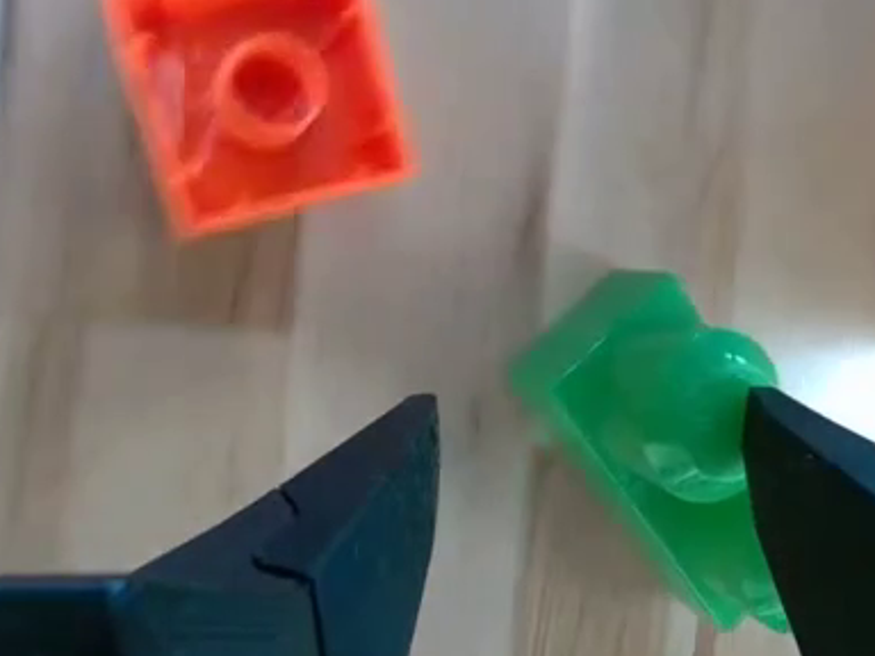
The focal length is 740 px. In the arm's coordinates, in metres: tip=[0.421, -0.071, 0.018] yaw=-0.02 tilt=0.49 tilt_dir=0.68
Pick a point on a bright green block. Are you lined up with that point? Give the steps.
Bright green block: at (636, 376)
Spot straight below the gripper: (564, 411)
Offset right in the picture ≈ 0.009 m
Offset up in the picture ≈ 0.006 m
Picture right, in the arm's axes = (cos(yaw), sin(yaw)) = (cos(-0.02), sin(-0.02)) = (1.000, -0.020)
Picture up, in the arm's axes = (-sin(yaw), cos(yaw)) = (0.020, 1.000)
Move = offset right * picture right + offset up * picture up = 0.009 * (1.000, -0.020) + 0.006 * (0.020, 1.000) = (0.009, 0.006) m
Target = tip + move = (0.421, -0.071) + (0.009, 0.006) = (0.430, -0.065) m
Length of the move = sqrt(0.009^2 + 0.006^2) = 0.011 m
Lined up (within 0.02 m)? 0.011 < 0.02, so yes
